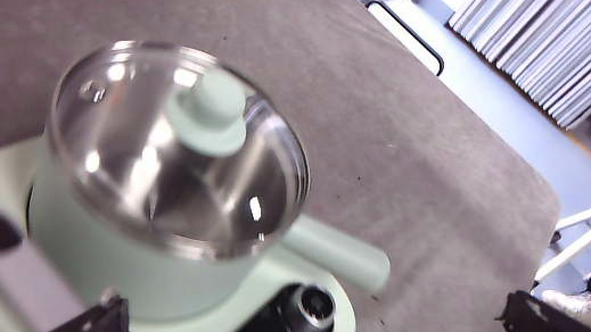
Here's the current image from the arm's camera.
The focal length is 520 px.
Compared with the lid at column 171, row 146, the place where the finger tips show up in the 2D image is lower.
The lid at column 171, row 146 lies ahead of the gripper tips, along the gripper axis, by 173 mm.
